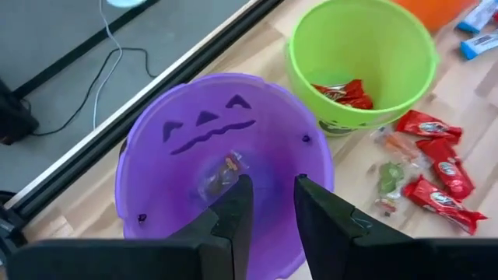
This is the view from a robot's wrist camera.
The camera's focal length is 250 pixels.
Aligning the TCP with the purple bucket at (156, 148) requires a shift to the left.
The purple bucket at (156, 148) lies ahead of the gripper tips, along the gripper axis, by 5.3 in.
